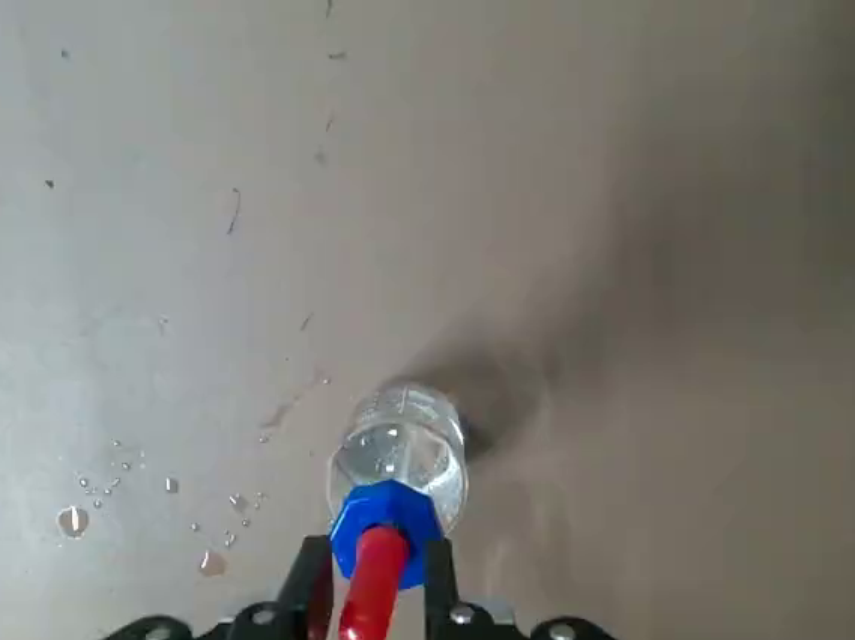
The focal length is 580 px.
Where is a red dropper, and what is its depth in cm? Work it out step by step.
Pixel: (382, 547)
Endpoints: (350, 586), (394, 596)
Size in the image = √((394 - 350)² + (596 - 586)²) = 45 px
True size ≈ 1.2 cm
Depth = focal length · true size / size in the image = 580 · 1.2 / 45 = 15.5 cm
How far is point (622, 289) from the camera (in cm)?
26.9
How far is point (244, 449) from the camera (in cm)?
28.9
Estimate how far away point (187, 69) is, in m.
0.25
